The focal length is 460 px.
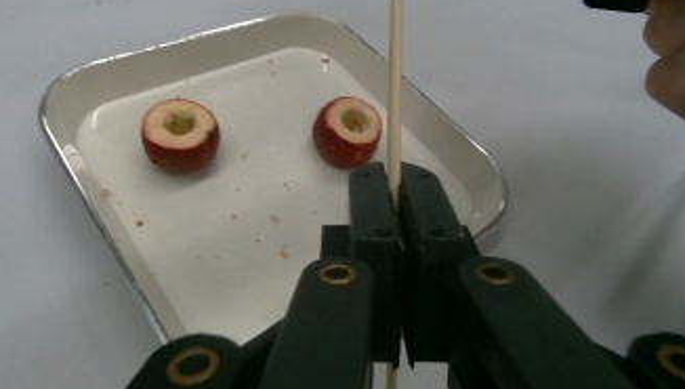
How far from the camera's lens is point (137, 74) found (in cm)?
19.9

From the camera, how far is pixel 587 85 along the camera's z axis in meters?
0.295

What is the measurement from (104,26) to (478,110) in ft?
0.666

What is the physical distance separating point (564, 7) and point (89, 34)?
340 mm

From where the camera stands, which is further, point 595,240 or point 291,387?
point 595,240

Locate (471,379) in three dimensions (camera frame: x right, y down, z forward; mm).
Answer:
(20, 28, 71)

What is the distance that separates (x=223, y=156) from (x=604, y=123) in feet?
0.739

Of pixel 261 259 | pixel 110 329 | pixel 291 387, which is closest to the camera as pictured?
pixel 291 387

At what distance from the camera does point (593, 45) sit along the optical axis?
0.329 m

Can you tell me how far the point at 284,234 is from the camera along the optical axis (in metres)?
0.177

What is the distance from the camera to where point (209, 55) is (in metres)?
0.217

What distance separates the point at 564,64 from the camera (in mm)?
304

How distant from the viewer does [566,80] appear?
0.292 m

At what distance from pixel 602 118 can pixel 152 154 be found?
25.5 centimetres

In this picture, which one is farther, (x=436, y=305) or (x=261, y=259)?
(x=261, y=259)

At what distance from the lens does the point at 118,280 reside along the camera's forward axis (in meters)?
0.156

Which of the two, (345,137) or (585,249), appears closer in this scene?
(345,137)

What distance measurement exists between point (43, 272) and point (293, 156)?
101 millimetres

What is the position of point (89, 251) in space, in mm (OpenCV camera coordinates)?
(-88, 20, 159)

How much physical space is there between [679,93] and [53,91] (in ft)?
0.681

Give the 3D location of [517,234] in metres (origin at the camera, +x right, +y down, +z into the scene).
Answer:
(0.079, 0.018, 0.206)

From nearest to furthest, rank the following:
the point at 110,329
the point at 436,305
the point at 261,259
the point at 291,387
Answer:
the point at 291,387
the point at 436,305
the point at 110,329
the point at 261,259

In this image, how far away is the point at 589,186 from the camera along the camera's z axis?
9.28 inches
